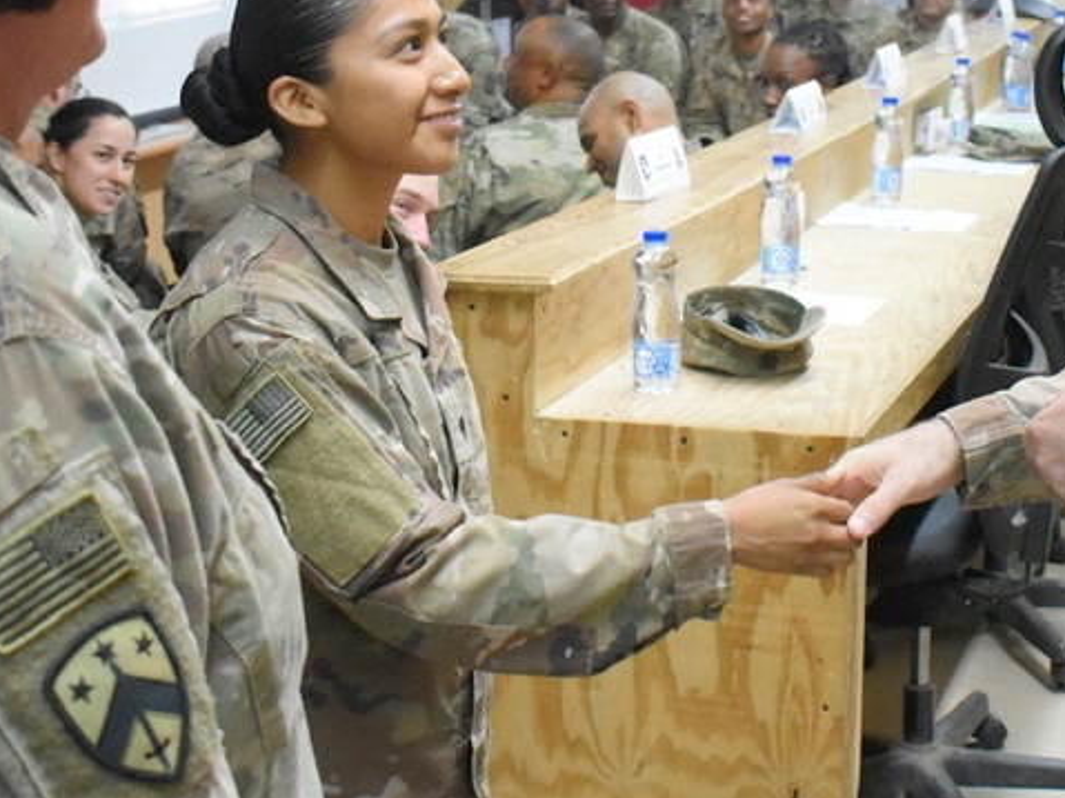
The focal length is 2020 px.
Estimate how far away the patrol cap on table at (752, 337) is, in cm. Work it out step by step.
Edge pixels: (681, 317), (823, 325)
Actual size: about 20.4 cm
Size in pixels = sqrt((823 - 681)^2 + (325 - 317)^2) = 142 px
Distance = focal length * actual size / size in pixels = 2020 * 20.4 / 142 = 290.2 cm
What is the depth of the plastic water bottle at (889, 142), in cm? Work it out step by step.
Edge pixels: (892, 94), (888, 204)
Actual size: about 25.4 cm
Size in pixels = sqrt((892 - 888)^2 + (204 - 94)^2) = 110 px
Distance = focal length * actual size / size in pixels = 2020 * 25.4 / 110 = 466.4 cm
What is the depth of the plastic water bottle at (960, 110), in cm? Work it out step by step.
Edge pixels: (960, 55), (960, 152)
Actual size: about 26.6 cm
Size in pixels = 152 - 55 = 97 px
Distance = focal length * actual size / size in pixels = 2020 * 26.6 / 97 = 553.9 cm
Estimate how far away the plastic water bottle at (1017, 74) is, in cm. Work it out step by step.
Edge pixels: (1021, 27), (1014, 111)
Actual size: about 27.3 cm
Size in pixels = sqrt((1021 - 1014)^2 + (111 - 27)^2) = 84 px
Distance = focal length * actual size / size in pixels = 2020 * 27.3 / 84 = 656.5 cm
